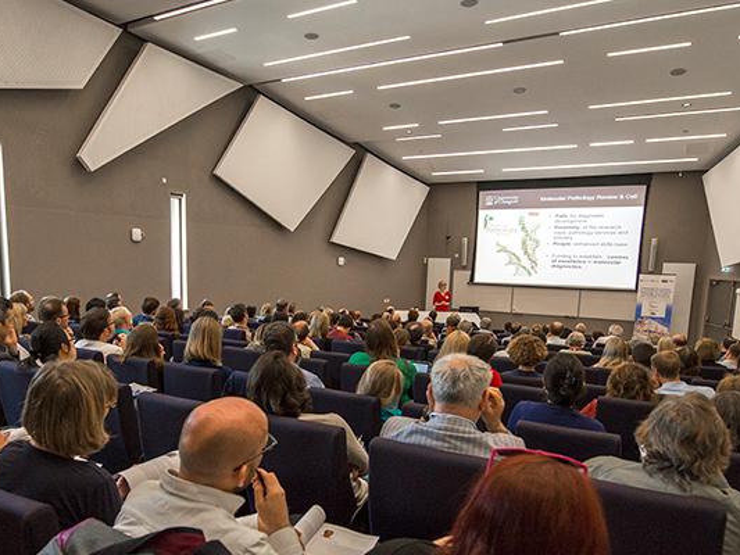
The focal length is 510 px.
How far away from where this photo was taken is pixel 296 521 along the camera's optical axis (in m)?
1.72

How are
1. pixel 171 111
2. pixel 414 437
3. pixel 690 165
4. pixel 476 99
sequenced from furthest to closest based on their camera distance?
pixel 690 165 > pixel 476 99 > pixel 171 111 > pixel 414 437

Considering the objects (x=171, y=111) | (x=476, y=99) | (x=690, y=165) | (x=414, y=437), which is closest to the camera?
(x=414, y=437)

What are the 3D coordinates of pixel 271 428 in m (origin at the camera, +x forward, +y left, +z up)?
(2.05, 0.41, -0.61)

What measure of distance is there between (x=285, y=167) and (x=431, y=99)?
3.13 m

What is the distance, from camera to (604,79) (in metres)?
8.60

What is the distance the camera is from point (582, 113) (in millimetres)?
10118

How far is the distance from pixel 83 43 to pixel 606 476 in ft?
24.3

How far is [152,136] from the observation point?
7.63m

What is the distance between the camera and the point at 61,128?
646cm

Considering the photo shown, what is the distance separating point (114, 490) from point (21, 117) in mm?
6420

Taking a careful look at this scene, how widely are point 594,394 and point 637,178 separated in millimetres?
12678

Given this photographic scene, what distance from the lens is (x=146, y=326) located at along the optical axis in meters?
3.33

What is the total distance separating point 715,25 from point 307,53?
5261 mm

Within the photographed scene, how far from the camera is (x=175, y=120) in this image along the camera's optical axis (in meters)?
7.83

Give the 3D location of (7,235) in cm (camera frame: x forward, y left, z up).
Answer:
(590, 453, 53)

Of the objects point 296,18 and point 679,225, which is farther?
point 679,225

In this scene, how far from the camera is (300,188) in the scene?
11.0m

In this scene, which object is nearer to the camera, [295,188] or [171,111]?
[171,111]

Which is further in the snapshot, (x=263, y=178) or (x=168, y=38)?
(x=263, y=178)

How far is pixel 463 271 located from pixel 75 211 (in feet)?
39.4

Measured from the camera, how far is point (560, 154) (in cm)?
1298

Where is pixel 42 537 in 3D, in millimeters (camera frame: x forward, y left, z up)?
(1038, 715, -567)
